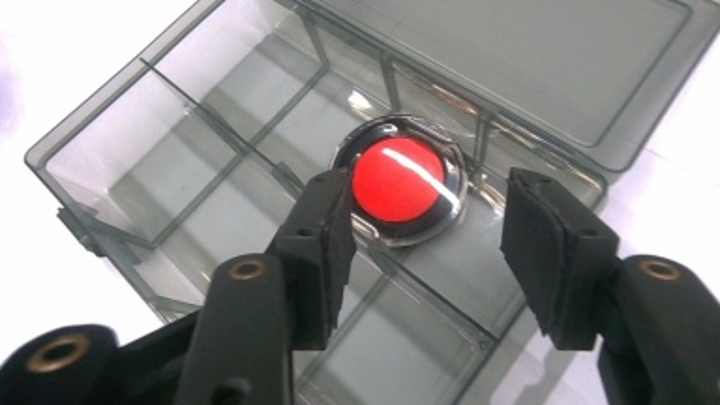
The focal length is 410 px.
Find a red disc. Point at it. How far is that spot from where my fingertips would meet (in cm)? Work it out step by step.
Where the fingertips would meet: at (429, 214), depth ≈ 11.2 cm
Red disc: at (398, 173), depth ≈ 17.7 cm
Forward = object depth - fingertip depth = 17.7 - 11.2 = 6.5 cm
Right of the fingertips ≈ -0.8 cm
Down from the fingertips ≈ -1.4 cm
Straight-line distance = √(forward² + right² + down²) = √(6.5² + (-0.8)² + (-1.4)²) = 6.7 cm
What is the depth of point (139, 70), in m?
0.19
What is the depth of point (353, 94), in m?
0.21
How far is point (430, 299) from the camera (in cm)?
16.4
